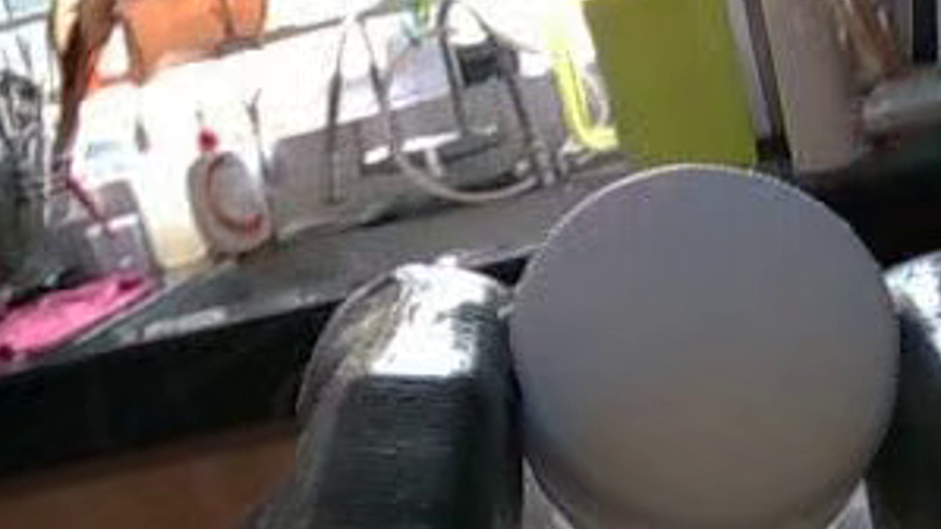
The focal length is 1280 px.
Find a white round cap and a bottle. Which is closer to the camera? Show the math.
White round cap: at (706, 332), depth: about 9.0 cm
Bottle: at (225, 190), depth: about 156.0 cm
Compare the depths: 9.0 < 156.0
Closer to the camera: white round cap
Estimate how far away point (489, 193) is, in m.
1.485
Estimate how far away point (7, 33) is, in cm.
161.1
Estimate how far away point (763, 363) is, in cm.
8.9
